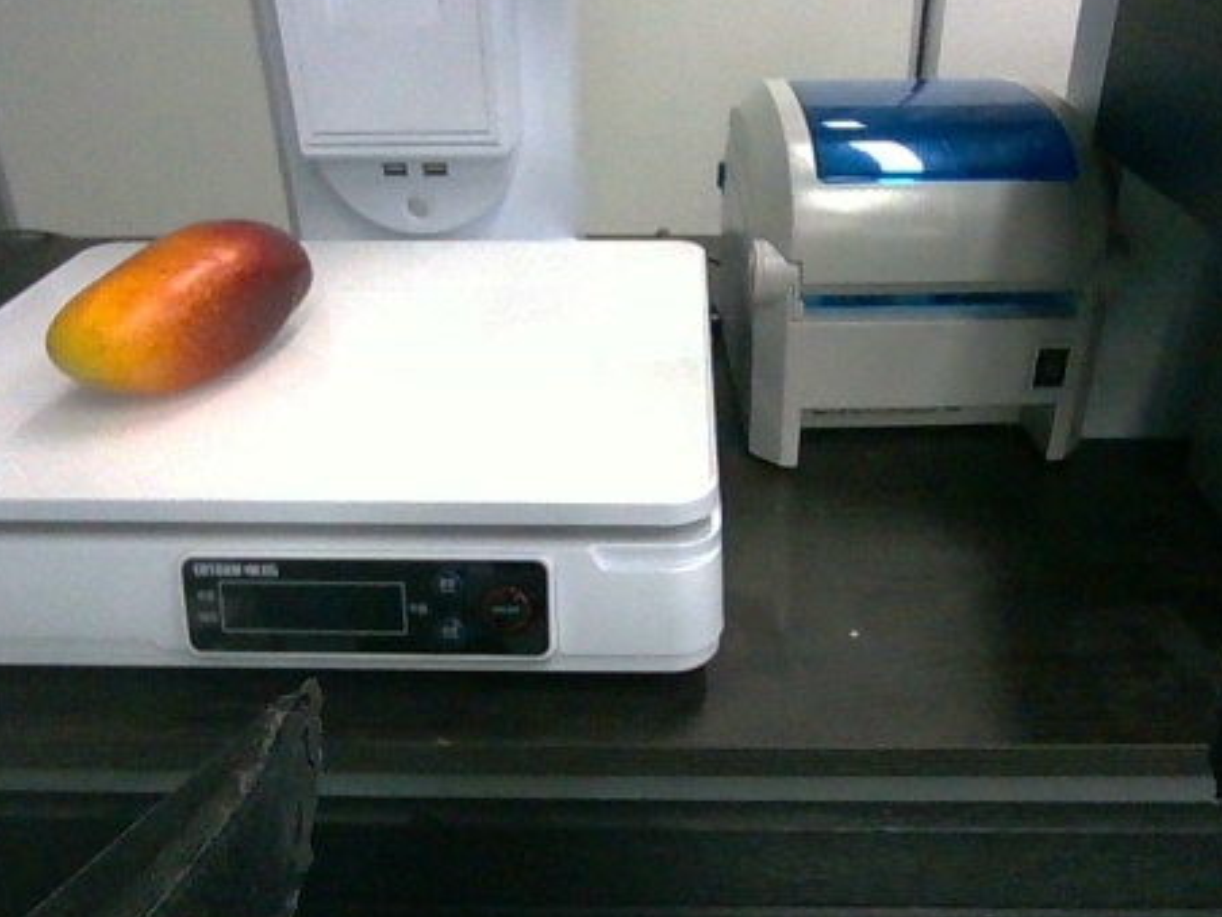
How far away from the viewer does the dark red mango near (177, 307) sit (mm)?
429 millimeters
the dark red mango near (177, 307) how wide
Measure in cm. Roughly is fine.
6 centimeters
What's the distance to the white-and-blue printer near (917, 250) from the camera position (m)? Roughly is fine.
0.51 meters
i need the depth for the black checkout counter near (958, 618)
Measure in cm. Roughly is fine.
46 centimeters
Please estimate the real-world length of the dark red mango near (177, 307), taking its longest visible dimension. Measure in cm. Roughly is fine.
11 centimeters
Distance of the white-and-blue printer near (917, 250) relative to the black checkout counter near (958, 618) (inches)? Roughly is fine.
7 inches
